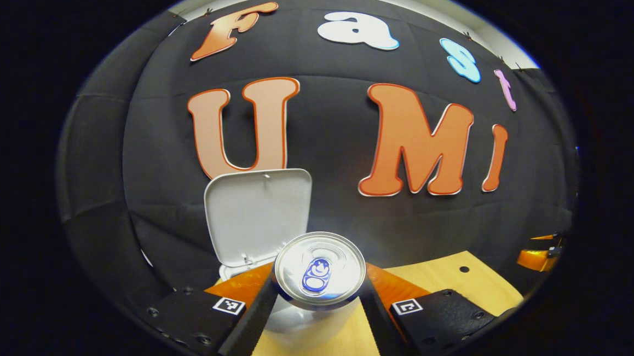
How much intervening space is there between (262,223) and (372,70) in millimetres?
464

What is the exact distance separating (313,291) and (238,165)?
1.291 ft

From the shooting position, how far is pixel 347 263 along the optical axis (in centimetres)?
11.2

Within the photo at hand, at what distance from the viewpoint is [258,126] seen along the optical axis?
368 millimetres

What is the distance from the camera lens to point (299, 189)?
1.118ft

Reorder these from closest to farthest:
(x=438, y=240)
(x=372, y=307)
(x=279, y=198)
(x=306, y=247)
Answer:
(x=372, y=307) → (x=306, y=247) → (x=279, y=198) → (x=438, y=240)

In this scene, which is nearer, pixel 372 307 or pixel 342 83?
pixel 372 307

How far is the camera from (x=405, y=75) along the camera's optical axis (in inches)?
13.41

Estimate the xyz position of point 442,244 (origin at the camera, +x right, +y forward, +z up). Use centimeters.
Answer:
(50.2, 52.2, -30.0)

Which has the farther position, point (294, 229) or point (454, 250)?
point (454, 250)

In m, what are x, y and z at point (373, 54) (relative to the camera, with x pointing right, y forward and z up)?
(0.146, 0.329, 0.364)

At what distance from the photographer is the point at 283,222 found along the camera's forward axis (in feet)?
1.11

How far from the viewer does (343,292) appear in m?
0.10

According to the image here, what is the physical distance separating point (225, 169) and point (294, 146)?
0.654 ft

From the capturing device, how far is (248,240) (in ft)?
0.95

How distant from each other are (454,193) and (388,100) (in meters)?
0.39

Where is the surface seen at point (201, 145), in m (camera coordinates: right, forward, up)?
(-0.317, 0.401, 0.103)

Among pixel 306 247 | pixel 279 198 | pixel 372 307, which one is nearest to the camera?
pixel 372 307

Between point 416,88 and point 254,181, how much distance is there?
464mm

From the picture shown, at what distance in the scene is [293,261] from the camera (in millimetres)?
113

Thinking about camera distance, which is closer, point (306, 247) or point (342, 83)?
point (306, 247)

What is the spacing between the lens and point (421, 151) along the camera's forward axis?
1.278ft

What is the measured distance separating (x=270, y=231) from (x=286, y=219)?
44 mm
